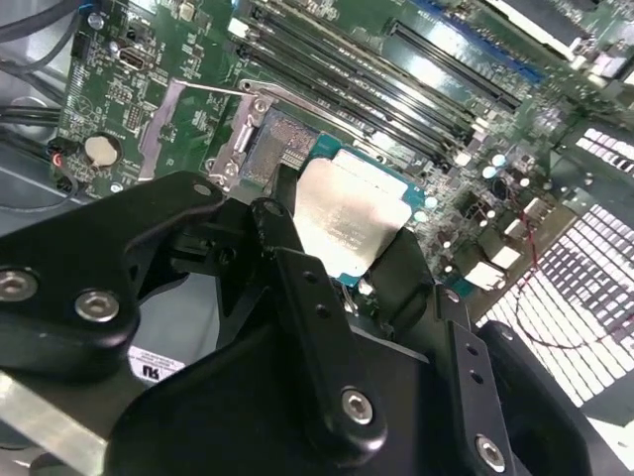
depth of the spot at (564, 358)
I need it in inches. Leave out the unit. 8.3
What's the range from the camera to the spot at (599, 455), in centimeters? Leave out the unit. 8.2
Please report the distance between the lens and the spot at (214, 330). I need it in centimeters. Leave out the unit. 23.8
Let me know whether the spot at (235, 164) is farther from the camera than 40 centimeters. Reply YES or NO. NO
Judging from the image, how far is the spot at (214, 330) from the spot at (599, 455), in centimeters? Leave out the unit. 19.8
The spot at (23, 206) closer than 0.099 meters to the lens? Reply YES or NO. NO
